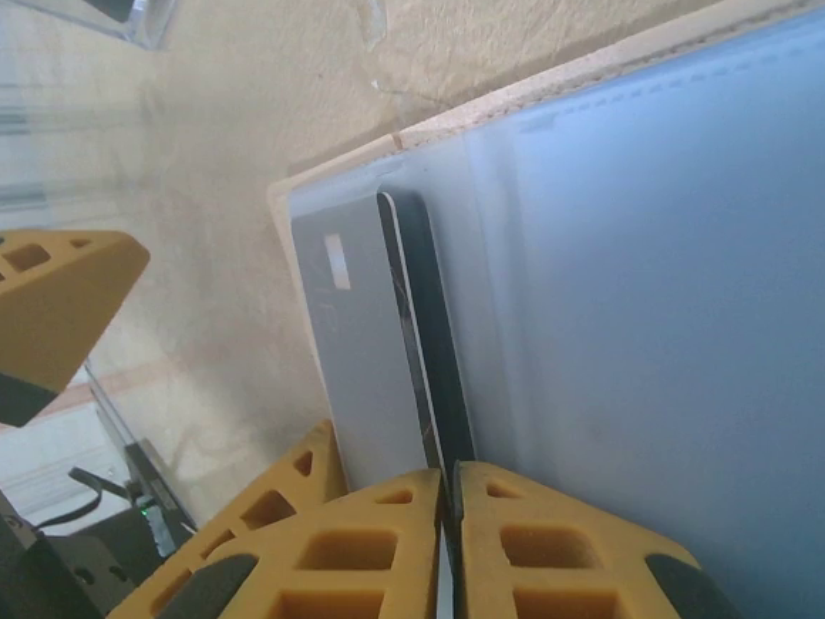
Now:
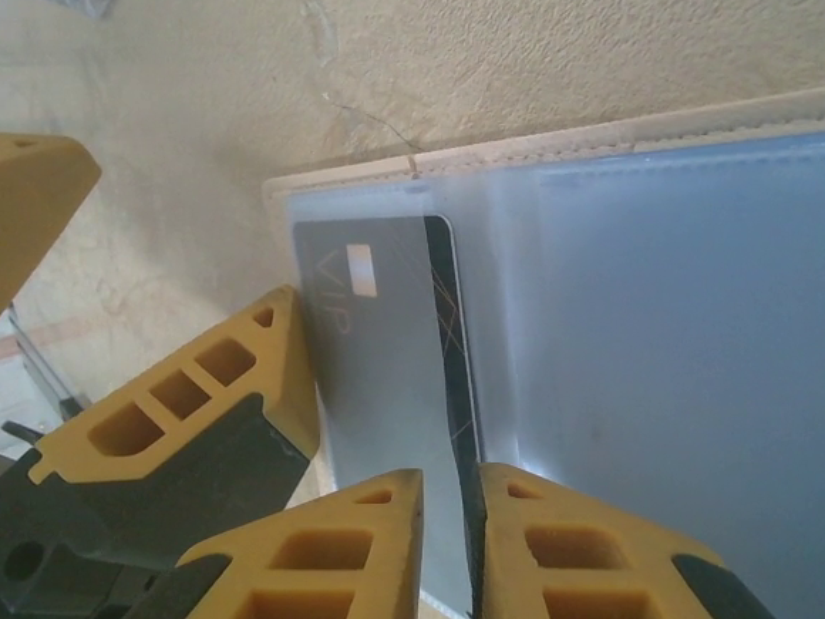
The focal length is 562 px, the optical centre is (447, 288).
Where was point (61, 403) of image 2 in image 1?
[127, 449]
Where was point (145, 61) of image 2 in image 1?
[196, 86]
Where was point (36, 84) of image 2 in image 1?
[103, 130]
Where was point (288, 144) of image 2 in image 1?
[335, 146]
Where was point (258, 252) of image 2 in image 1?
hidden
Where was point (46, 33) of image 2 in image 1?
[111, 78]
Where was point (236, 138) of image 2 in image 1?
[283, 150]
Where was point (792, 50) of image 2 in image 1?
out of view
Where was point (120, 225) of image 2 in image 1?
[175, 261]
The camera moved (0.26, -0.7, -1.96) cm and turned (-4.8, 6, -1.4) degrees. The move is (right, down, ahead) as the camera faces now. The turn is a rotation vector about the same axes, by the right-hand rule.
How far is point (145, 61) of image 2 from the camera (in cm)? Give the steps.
Same point in image 1: (196, 86)
Lens distortion: small
Without the rotation = (196, 86) rotated by (4.8, -6, 1.4) degrees = (117, 10)
Disparity in y = 10 - 61 = -51 px
Pixels from centre = 10 - 288 = -278 px
Depth = (focal length * move down - pixels from centre * move ahead) / disparity = (562 * (-0.7) - (-278) * (-1.96)) / (-51) = (-393.4 - 544.88) / (-51) = -938.28 / (-51) = 18.4 cm
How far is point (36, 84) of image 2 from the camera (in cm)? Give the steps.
Same point in image 1: (103, 130)
Lens distortion: small
Without the rotation = (103, 130) rotated by (4.8, -6, 1.4) degrees = (9, 53)
Disparity in y = 53 - 84 = -31 px
Pixels from centre = 53 - 288 = -235 px
Depth = (focal length * move down - pixels from centre * move ahead) / disparity = (562 * (-0.7) - (-235) * (-1.96)) / (-31) = (-393.4 - 460.6) / (-31) = -854 / (-31) = 27.5 cm
